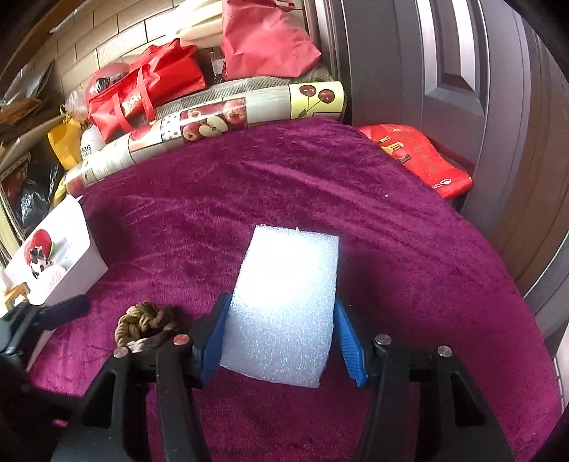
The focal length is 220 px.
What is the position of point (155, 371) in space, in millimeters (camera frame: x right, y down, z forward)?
(-48, 49, 61)

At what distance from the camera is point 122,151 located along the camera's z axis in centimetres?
42.8

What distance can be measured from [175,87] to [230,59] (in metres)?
0.175

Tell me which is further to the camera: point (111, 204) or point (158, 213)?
point (111, 204)

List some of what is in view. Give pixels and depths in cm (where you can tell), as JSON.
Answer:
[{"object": "purple cloth", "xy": [409, 249], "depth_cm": 15.9}, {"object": "yellow bag", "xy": [68, 142]}, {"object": "white foam block", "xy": [285, 306], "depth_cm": 10.6}, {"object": "grey door", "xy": [409, 60]}, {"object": "red packet", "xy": [416, 156], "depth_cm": 45.3}]

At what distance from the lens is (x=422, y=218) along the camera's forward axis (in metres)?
0.180

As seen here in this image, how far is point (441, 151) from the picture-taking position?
0.428 meters

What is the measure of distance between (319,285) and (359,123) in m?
0.630

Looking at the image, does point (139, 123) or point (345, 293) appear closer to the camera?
point (345, 293)

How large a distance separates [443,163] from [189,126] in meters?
0.627

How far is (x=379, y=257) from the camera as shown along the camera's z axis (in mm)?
160

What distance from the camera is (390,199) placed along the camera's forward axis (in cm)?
20.8

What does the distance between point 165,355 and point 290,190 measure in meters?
0.214

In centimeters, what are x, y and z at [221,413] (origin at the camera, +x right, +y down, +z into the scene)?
(-3.5, 10.0, 9.4)

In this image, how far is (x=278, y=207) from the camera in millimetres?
225

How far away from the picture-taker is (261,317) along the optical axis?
4.12 inches

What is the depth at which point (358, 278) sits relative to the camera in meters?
0.151

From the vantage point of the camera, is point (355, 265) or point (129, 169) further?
point (129, 169)
